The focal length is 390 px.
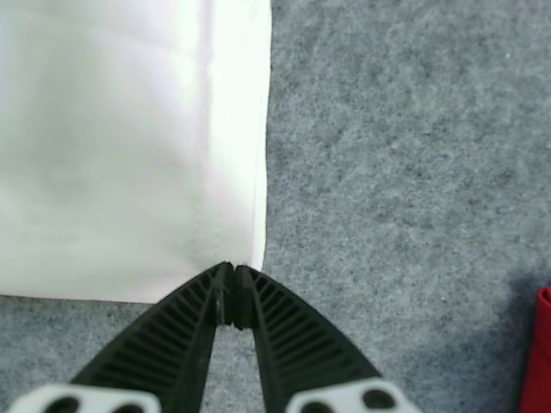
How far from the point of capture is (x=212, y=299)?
0.344ft

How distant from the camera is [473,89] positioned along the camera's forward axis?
0.135m

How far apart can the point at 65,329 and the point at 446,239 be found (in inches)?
5.57

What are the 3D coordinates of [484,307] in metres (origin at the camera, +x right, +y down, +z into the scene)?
(0.079, 0.039, 0.146)

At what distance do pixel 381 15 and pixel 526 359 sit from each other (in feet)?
0.451

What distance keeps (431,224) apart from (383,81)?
5.3 cm

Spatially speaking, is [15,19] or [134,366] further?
[15,19]

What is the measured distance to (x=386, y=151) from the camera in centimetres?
13.6

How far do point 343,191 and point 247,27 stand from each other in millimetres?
63

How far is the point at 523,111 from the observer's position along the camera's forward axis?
0.136 metres

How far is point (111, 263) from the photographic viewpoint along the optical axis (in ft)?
0.450

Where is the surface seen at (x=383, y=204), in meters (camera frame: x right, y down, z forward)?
(0.040, 0.001, 0.139)

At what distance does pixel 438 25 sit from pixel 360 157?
2.00 inches

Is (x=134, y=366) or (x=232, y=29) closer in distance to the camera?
(x=134, y=366)

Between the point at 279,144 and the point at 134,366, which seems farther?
the point at 279,144

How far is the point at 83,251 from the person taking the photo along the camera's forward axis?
5.36 inches

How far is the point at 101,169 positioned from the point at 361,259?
0.315 ft

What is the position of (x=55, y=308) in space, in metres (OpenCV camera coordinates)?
(-0.077, 0.038, 0.141)

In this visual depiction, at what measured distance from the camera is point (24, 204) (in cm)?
13.3

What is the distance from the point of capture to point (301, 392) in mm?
74

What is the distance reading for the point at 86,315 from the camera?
14.2cm
